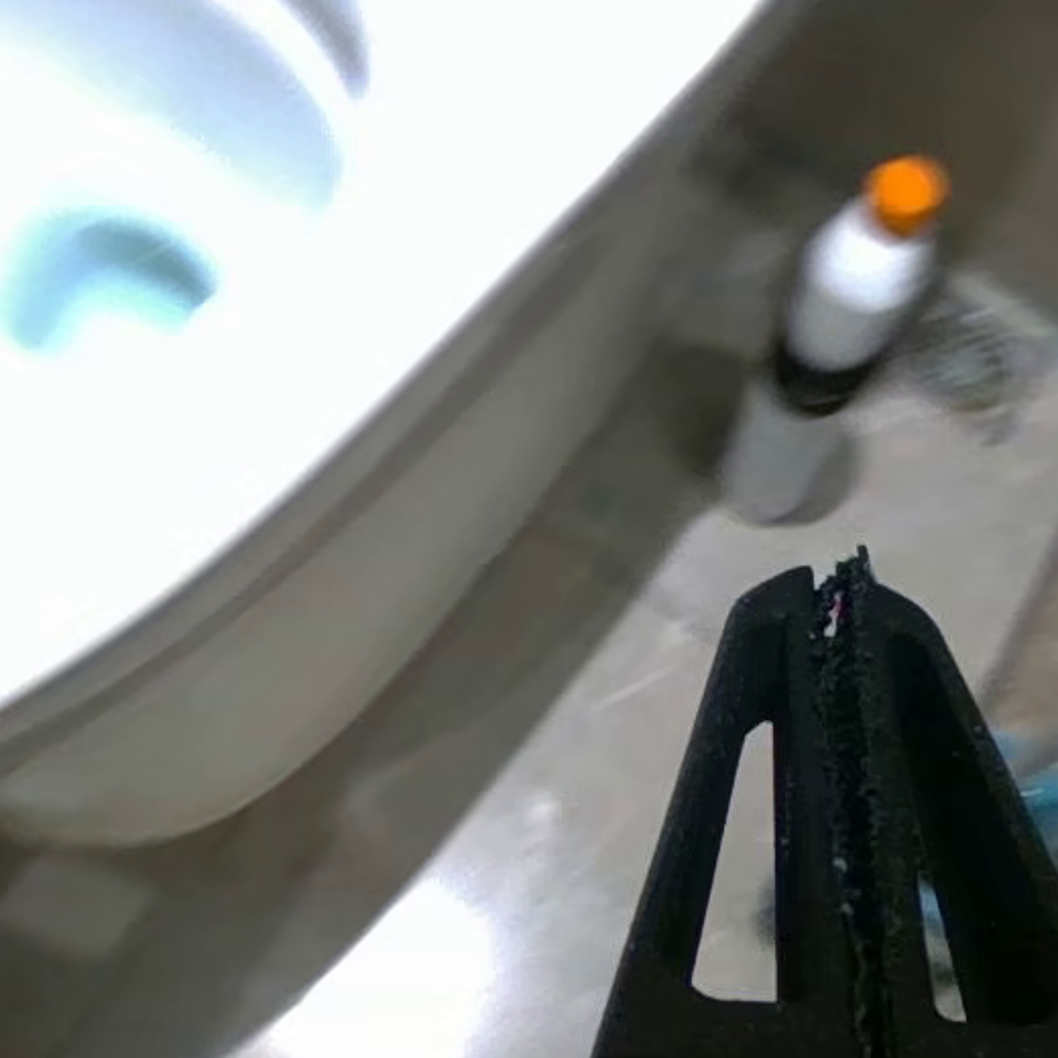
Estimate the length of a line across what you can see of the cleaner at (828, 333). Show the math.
Actual size ≈ 5.5 cm
Edge pixels: (786, 309), (878, 361)
Apparent size = √((878 − 786)² + (361 − 309)²) = 106 px
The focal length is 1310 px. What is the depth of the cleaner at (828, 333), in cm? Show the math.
Depth = focal length × actual size / apparent size = 1310 × 5.5 / 106 = 68.0 cm
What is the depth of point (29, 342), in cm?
55.7
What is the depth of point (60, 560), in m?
0.33
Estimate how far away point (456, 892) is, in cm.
73.4
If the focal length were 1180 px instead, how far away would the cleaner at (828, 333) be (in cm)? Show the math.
Depth = focal length × actual size / apparent size = 1180 × 5.5 / 106 = 61.2 cm
